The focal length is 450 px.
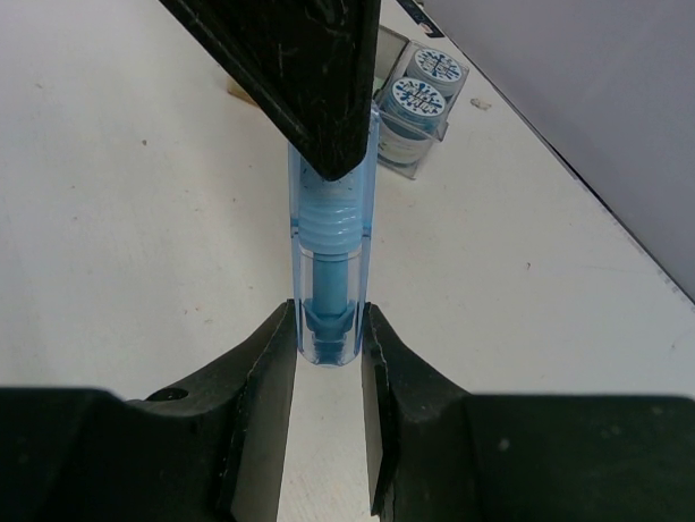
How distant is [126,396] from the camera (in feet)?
0.988

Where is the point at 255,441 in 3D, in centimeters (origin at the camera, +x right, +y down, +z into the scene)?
(-1.6, 3.2, 7.8)

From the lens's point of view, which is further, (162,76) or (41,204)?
(162,76)

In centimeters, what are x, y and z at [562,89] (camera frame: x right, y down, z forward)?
(29.5, -23.5, 60.5)

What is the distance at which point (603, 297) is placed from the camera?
47.7cm

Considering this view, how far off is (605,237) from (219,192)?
0.449 metres

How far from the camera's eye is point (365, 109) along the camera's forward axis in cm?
10.4

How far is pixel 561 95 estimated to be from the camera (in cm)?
60.9

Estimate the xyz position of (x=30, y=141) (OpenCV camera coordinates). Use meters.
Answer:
(-0.283, -0.107, 0.394)

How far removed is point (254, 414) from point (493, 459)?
5.5 centimetres

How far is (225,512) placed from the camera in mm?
68

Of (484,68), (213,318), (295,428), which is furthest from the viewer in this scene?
(484,68)

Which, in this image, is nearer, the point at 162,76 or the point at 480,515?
the point at 480,515

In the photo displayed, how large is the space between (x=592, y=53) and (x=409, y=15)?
0.290m

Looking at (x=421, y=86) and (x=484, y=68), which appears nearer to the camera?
(x=421, y=86)

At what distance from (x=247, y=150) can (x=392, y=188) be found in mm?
157

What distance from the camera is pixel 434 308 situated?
1.345 ft

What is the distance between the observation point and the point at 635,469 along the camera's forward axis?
0.031m

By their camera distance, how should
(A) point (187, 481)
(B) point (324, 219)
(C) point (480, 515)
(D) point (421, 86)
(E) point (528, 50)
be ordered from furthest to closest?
(E) point (528, 50) → (D) point (421, 86) → (B) point (324, 219) → (A) point (187, 481) → (C) point (480, 515)

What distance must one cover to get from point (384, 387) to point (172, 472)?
41 millimetres

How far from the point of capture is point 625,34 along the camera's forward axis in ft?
1.715

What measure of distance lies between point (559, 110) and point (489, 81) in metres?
0.122

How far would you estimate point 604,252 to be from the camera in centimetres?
51.9
